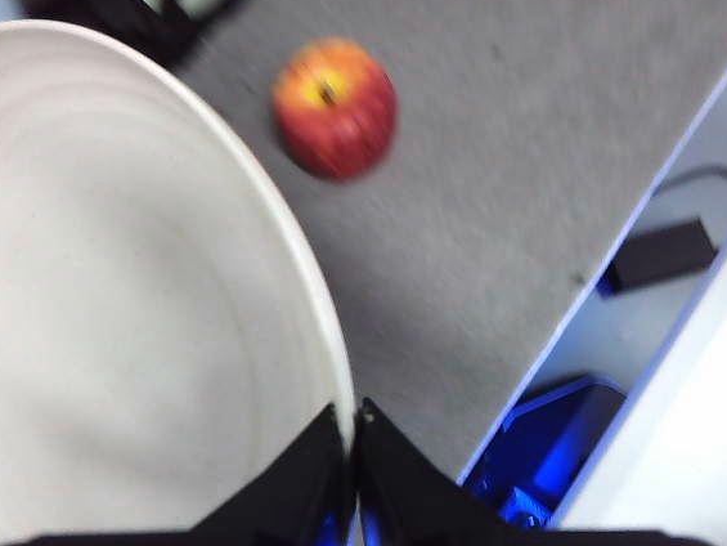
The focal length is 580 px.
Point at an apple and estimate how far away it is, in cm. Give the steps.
Location: (335, 108)
Opposite edges: (291, 158), (379, 63)
Size in the image = √((379 - 291)² + (158 - 63)²) = 129 px
Physical size ≈ 7.8 cm
Depth = focal length · physical size / size in the image = 580 · 7.8 / 129 = 35.1 cm
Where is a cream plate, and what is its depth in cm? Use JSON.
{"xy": [110, 326], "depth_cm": 18.5}
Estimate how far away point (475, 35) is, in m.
0.397
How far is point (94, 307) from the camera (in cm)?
18.6
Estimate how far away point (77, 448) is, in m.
0.195
